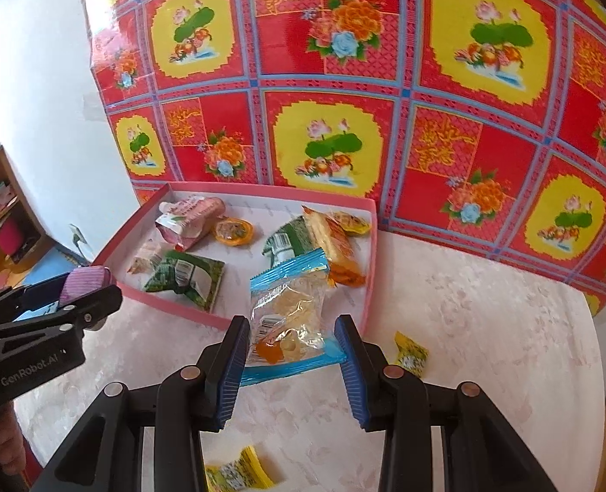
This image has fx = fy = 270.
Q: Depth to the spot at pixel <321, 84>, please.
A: 211 mm.
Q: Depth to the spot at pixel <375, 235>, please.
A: 238 mm.
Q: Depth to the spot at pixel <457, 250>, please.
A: 271 mm.
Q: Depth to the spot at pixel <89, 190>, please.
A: 501 mm.
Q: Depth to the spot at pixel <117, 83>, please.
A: 258 mm.
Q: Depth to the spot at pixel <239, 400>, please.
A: 163 mm.
